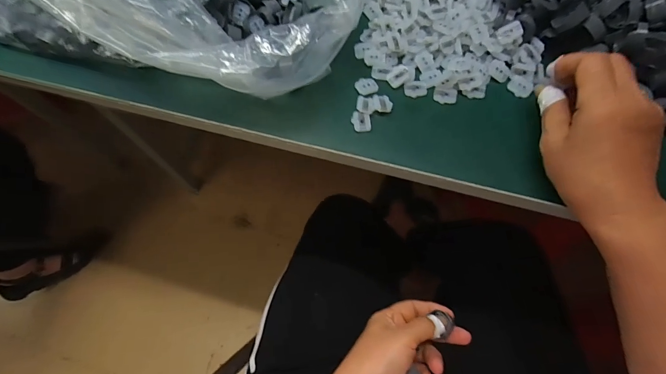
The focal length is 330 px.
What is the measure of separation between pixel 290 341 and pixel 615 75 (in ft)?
1.615

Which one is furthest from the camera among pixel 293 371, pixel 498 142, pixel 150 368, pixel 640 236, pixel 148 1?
pixel 150 368

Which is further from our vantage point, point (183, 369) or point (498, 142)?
point (183, 369)

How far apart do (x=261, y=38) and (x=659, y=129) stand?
308 mm

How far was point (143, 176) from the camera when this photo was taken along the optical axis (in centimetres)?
102.6

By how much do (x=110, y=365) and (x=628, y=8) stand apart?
1.243 m

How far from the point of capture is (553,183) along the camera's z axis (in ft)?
0.899

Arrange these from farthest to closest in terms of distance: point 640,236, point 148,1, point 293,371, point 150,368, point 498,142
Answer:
point 150,368
point 293,371
point 498,142
point 148,1
point 640,236

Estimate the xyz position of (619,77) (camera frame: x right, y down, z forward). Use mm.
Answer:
(209, -80, 242)

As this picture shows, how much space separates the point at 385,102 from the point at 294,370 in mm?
402

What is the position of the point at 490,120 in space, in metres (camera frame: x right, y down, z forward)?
(0.150, -0.064, 0.318)

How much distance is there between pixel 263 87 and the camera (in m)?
0.322

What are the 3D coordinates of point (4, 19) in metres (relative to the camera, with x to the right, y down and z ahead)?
(-0.364, -0.186, 0.372)

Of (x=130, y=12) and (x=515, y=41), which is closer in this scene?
(x=130, y=12)

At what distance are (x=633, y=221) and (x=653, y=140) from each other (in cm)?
6.3

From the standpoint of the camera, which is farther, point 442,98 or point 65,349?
point 65,349

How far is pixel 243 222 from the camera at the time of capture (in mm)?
1074

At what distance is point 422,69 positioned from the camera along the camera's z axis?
344 mm

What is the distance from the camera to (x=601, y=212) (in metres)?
0.242

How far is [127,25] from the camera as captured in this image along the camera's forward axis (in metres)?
0.275

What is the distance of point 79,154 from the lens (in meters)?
0.917

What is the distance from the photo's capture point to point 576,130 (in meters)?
0.249

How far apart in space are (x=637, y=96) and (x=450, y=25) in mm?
181
